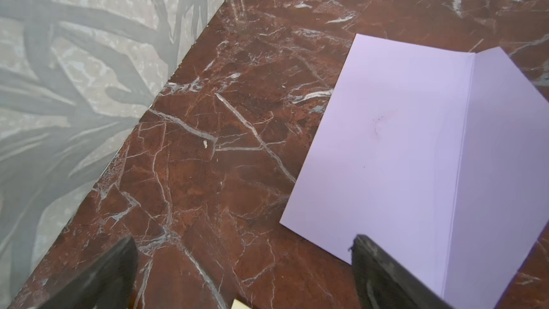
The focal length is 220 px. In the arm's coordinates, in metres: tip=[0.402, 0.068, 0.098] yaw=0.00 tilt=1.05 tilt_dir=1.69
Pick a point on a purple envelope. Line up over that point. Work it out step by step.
Purple envelope: pixel (403, 146)
Spot straight below the gripper: (266, 257)
Offset right in the picture ~ 0.123 m
Offset up in the picture ~ 0.076 m
Picture right, in the arm's axes = (cos(yaw), sin(yaw)) = (cos(0.00), sin(0.00)) = (1.000, 0.000)
Picture up, in the arm's axes = (-sin(yaw), cos(yaw)) = (0.000, 1.000)
Move = offset right * picture right + offset up * picture up = 0.123 * (1.000, 0.000) + 0.076 * (0.000, 1.000) = (0.123, 0.076) m
Goal = tip + move = (0.402, 0.068) + (0.123, 0.076) = (0.525, 0.144) m
Length of the move = sqrt(0.123**2 + 0.076**2) = 0.145 m
Lined up already (within 0.02 m)? 0.145 >= 0.02, so no
